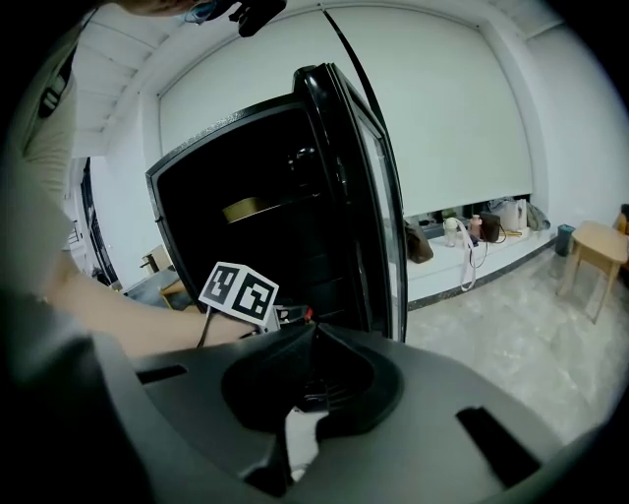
**Can you see the open fridge?**
yes

